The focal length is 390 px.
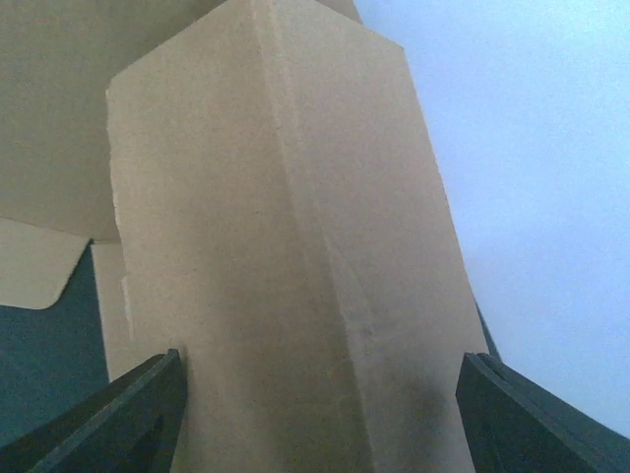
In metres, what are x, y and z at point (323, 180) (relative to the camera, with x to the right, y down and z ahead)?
(0.003, -0.013, 0.087)

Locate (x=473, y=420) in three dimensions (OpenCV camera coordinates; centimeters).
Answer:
(3.7, 4.1, 8.6)

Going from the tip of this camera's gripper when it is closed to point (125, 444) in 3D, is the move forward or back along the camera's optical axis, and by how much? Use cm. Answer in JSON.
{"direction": "back", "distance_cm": 2.7}

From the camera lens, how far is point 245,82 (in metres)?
0.09

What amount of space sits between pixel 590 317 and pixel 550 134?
24.9 centimetres

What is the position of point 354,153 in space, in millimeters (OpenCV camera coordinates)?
(11, -22, 98)

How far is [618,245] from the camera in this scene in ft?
1.51

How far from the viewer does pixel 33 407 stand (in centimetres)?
24.9

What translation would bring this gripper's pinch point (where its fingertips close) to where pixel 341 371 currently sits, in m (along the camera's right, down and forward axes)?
(0.004, -0.005, -0.015)

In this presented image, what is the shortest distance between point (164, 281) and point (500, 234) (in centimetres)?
54.9

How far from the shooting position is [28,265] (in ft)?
0.86

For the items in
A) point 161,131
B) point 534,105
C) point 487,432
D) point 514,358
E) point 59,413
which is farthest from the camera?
point 514,358

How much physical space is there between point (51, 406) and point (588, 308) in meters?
0.60

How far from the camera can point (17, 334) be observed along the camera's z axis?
0.25m

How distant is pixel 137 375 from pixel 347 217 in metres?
0.06

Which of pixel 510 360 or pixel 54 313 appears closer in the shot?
pixel 54 313

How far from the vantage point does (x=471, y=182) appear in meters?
0.56

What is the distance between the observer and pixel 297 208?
8.4 cm

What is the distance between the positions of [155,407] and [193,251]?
0.126 feet

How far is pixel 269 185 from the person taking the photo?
87 millimetres

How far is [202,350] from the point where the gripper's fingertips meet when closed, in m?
0.03

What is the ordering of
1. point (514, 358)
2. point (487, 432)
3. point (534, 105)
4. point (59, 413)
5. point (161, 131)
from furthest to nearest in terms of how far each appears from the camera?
1. point (514, 358)
2. point (534, 105)
3. point (59, 413)
4. point (161, 131)
5. point (487, 432)

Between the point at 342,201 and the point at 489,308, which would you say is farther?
the point at 489,308

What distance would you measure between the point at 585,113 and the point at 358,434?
0.51 metres

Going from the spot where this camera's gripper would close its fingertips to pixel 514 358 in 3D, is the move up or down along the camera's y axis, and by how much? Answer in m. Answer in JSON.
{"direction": "down", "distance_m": 0.157}

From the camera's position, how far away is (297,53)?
0.09m
